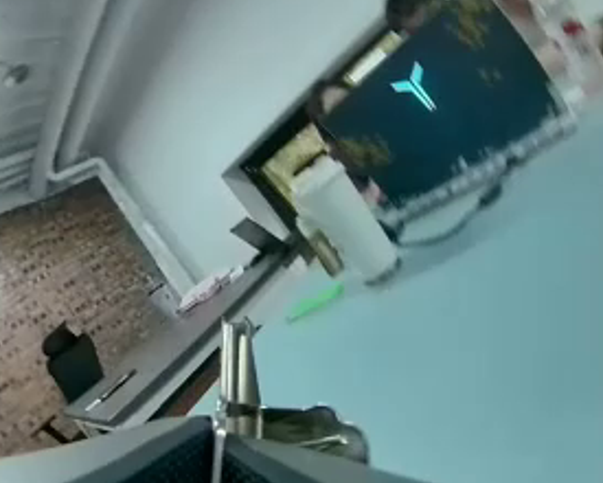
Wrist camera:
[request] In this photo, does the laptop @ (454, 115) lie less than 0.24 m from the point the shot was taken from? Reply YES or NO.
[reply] NO.
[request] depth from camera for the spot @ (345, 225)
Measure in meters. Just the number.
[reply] 0.48
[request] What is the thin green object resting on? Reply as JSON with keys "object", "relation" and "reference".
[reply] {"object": "thin green object", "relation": "on", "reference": "pale blue tabletop"}
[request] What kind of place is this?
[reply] An office-like room
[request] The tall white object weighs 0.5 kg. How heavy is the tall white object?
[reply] 0.5 kg
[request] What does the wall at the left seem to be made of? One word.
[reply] Brick
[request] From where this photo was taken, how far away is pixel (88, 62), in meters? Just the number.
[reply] 1.72
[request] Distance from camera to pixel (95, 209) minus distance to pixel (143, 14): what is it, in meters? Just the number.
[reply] 0.85
